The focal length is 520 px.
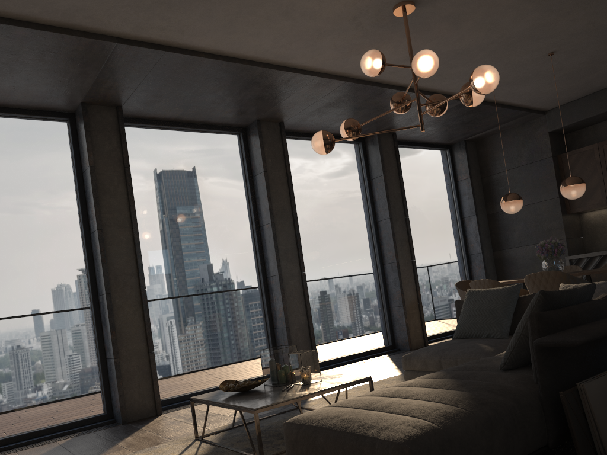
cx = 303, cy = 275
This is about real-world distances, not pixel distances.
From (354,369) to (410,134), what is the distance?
3566 millimetres

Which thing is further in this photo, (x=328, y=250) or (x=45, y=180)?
(x=328, y=250)

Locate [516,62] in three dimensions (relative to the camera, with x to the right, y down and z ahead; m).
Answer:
(2.25, -2.26, 5.55)

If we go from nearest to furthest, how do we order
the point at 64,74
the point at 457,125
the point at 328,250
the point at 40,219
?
the point at 64,74, the point at 40,219, the point at 328,250, the point at 457,125

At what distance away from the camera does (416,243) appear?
25.5 ft

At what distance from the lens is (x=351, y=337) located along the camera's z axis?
683cm

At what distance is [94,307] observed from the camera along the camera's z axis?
196 inches

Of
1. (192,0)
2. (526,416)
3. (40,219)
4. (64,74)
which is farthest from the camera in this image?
(40,219)

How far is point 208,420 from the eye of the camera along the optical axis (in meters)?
4.39

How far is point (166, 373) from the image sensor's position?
5359mm

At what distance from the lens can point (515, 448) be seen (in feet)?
7.31

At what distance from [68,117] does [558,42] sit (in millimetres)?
4864

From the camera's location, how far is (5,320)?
4.58m

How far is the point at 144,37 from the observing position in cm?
400

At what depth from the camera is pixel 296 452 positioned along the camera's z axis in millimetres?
2443

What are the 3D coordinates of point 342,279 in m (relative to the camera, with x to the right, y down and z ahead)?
(0.52, 0.06, 6.87)

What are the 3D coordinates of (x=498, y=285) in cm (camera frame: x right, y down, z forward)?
(196, 10, 524)

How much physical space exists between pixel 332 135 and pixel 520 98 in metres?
3.88

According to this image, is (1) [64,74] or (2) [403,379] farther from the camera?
(2) [403,379]

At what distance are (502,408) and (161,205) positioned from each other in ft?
13.9

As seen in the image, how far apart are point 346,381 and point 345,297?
3420 mm

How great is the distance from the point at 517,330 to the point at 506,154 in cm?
609

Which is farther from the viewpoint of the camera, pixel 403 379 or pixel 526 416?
pixel 403 379
